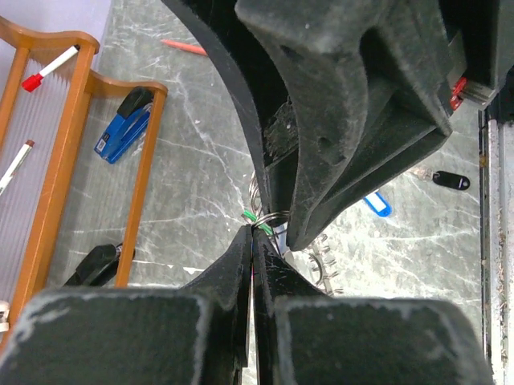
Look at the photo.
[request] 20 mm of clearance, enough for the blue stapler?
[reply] nope
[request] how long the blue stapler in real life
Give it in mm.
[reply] 150 mm
